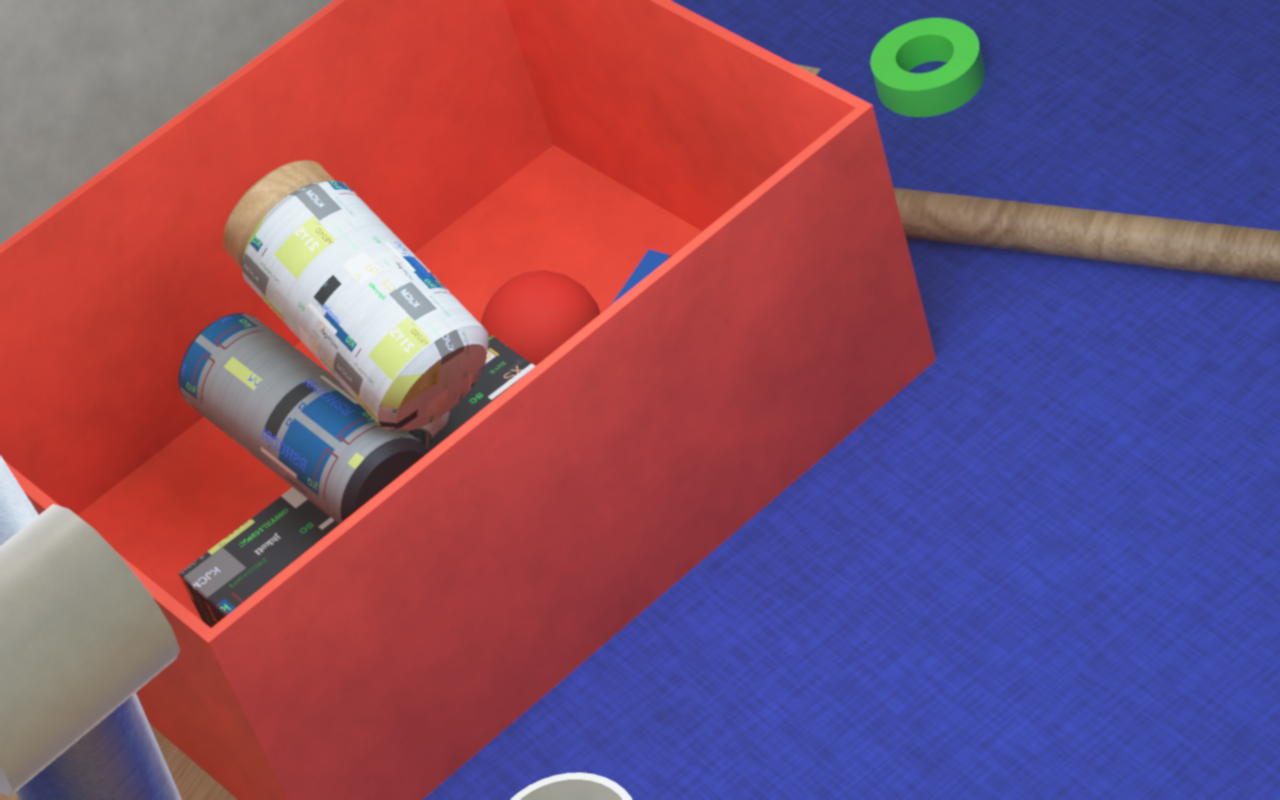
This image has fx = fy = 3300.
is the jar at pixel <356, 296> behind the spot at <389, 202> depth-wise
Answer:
no
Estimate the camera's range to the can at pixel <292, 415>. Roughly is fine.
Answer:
1.5 m
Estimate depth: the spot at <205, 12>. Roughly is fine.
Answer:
2.2 m
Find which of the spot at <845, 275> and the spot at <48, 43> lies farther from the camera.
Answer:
the spot at <48, 43>
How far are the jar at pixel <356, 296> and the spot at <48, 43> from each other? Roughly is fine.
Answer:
0.8 m
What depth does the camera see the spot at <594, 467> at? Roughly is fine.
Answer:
1.5 m
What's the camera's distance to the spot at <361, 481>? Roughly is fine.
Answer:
1.5 m
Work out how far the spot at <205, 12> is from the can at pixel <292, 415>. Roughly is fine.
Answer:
0.8 m
